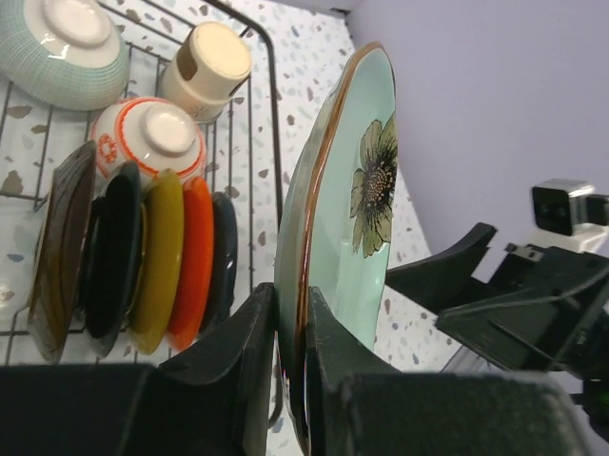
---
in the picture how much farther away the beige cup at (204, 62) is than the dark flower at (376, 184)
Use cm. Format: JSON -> {"answer_cm": 11.7}
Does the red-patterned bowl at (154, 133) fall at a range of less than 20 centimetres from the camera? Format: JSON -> {"answer": false}
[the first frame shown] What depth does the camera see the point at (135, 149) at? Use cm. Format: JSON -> {"answer_cm": 32.6}
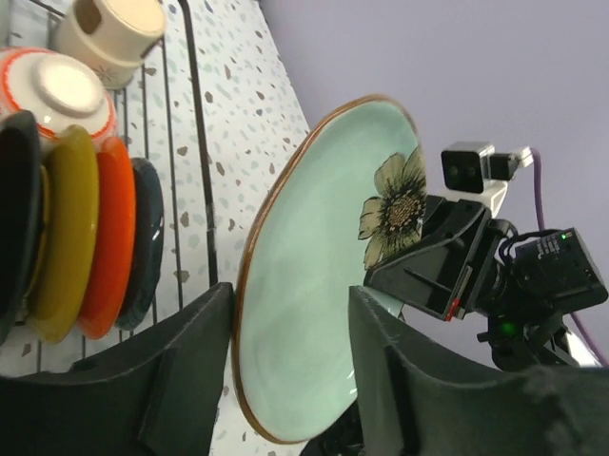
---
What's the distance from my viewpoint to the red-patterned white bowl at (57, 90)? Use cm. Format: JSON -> {"answer_cm": 27.8}
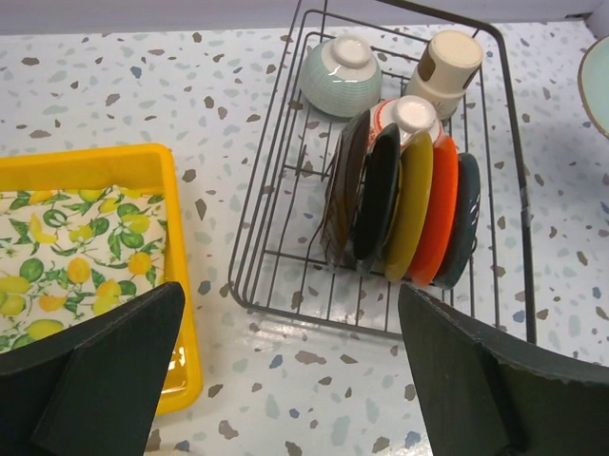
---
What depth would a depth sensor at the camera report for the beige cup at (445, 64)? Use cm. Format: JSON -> {"answer_cm": 42.5}
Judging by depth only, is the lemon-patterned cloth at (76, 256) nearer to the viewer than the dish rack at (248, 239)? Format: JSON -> {"answer": true}
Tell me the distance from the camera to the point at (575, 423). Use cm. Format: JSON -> {"answer_cm": 5.4}
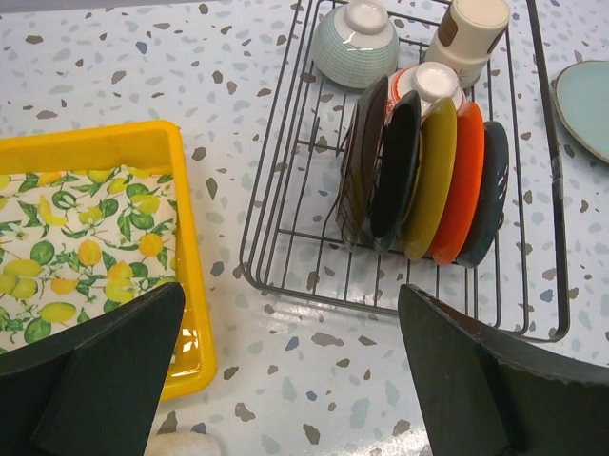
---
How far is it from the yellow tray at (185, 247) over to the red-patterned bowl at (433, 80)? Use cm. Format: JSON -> {"answer_cm": 29.9}
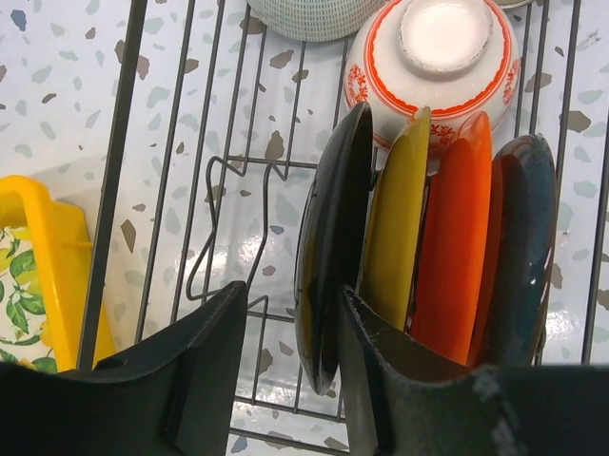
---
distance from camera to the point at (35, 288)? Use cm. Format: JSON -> {"answer_cm": 27.3}
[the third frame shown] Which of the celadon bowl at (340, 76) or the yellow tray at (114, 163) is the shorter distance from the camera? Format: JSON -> {"answer": "yellow tray"}
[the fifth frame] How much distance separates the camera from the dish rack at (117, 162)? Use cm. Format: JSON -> {"answer_cm": 18.3}
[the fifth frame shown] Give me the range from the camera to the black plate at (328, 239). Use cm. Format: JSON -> {"answer_cm": 14.0}
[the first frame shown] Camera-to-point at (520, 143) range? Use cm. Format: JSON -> {"answer_cm": 64.5}
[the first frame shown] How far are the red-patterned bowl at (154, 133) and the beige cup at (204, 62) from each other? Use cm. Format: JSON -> {"answer_cm": 8.7}
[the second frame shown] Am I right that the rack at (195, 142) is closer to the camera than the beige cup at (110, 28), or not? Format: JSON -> {"answer": false}
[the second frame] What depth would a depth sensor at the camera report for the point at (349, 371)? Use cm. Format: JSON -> {"answer_cm": 23.4}
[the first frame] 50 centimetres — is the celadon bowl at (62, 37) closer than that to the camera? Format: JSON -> {"answer": true}
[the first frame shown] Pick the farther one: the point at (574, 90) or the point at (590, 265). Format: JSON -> {"answer": "point at (574, 90)"}
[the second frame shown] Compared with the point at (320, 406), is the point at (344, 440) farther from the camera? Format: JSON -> {"answer": true}
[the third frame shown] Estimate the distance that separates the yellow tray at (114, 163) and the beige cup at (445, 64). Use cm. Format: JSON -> {"answer_cm": 37.7}
